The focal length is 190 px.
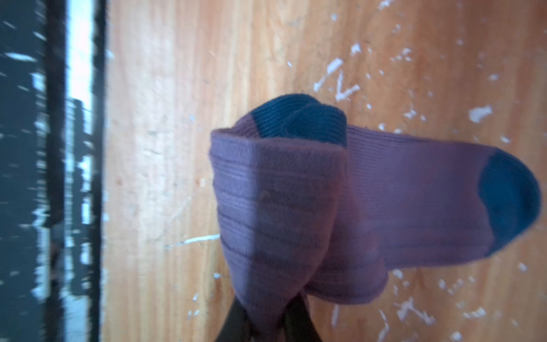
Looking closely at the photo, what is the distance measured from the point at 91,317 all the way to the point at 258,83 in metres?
0.147

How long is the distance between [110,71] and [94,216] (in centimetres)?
6.7

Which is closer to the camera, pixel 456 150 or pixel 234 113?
pixel 234 113

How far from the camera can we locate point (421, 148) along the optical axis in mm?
123

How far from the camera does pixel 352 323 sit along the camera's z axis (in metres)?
0.133

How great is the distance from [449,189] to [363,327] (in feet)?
0.352

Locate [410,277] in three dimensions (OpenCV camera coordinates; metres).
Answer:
(0.104, 0.076, 0.139)

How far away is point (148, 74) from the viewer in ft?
0.300

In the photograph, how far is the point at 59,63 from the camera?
8.7 centimetres

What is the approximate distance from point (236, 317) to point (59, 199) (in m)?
0.101

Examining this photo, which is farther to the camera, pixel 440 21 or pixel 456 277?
pixel 456 277

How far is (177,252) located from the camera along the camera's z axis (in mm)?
103

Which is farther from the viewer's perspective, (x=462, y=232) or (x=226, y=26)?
(x=462, y=232)

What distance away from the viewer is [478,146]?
0.132 m

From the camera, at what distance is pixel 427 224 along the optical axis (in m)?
0.128

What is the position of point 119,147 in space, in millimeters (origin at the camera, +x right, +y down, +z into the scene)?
(-71, -8, 92)

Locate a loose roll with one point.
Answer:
(281, 207)

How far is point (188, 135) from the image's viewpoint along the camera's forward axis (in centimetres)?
9.8
